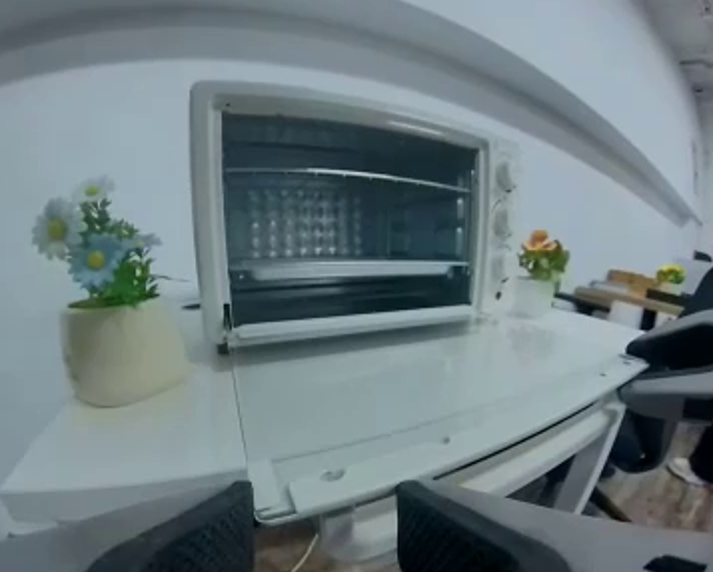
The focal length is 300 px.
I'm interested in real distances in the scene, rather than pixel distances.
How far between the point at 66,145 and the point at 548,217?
5.151 ft

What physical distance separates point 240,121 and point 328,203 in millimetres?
283

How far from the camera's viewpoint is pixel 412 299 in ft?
1.300

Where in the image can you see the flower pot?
[122,349]

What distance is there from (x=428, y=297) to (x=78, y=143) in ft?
2.527

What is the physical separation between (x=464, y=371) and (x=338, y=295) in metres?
0.181

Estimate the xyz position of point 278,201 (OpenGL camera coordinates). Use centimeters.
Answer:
(-13.1, 14.9, -50.8)

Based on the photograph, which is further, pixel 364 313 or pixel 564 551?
pixel 364 313

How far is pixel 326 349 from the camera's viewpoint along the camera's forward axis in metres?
0.326

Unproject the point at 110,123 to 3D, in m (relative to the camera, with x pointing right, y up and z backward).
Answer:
(-0.517, 0.382, -0.512)

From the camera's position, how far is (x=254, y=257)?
504mm

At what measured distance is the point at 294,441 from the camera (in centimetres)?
13.2

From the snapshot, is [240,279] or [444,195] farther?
[444,195]

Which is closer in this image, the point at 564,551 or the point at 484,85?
the point at 564,551

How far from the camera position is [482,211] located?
0.392 meters

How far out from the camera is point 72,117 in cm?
46.9

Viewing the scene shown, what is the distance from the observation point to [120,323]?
0.177 metres

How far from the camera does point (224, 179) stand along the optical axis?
0.268 metres

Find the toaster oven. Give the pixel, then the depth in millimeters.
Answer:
[342,217], 564 millimeters
